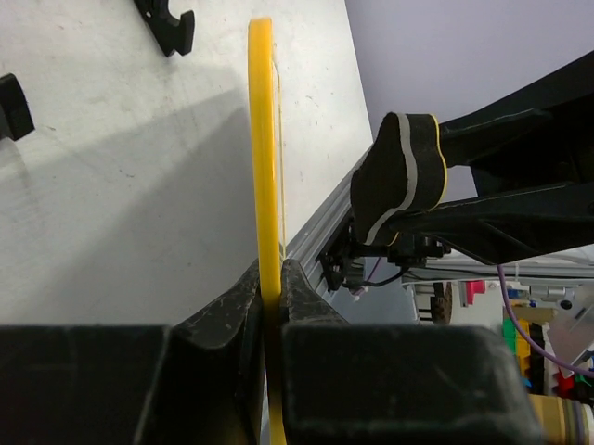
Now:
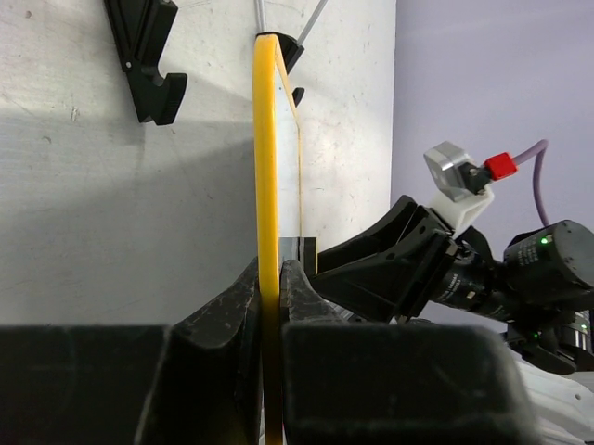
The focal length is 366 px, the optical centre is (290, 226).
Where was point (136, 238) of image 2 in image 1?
[61, 254]
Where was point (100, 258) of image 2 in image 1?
[29, 289]
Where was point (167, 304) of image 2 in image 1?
[126, 296]
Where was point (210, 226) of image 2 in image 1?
[143, 205]
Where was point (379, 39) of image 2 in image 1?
out of view
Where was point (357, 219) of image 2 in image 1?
[323, 118]
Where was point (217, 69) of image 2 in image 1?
[75, 29]
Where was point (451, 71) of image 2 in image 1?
out of view
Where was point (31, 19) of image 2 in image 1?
out of view
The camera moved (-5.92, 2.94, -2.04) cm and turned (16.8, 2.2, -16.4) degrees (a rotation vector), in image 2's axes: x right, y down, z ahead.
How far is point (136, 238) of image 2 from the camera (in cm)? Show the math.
In image 1: (61, 254)
Lens distortion: small
With the camera's turn undone = (61, 254) rotated by (-16.8, -2.2, 16.4) degrees = (17, 293)
Shift in x = 17 - 136 = -119 px
Pixels from centre = 17 - 290 = -273 px
Depth = (focal length * move right - pixels from centre * move ahead) / shift = (366 * (-5.92) - (-273) * (-2.04)) / (-119) = (-2166.72 - 556.92) / (-119) = -2723.64 / (-119) = 22.9 cm
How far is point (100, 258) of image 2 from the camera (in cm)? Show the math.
In image 1: (29, 289)
Lens distortion: small
With the camera's turn undone = (29, 289) rotated by (-16.8, -2.2, 16.4) degrees = (-36, 321)
Shift in x = -36 - 100 = -136 px
Pixels from centre = -36 - 290 = -326 px
Depth = (focal length * move right - pixels from centre * move ahead) / shift = (366 * (-5.92) - (-326) * (-2.04)) / (-136) = (-2166.72 - 665.04) / (-136) = -2831.76 / (-136) = 20.8 cm
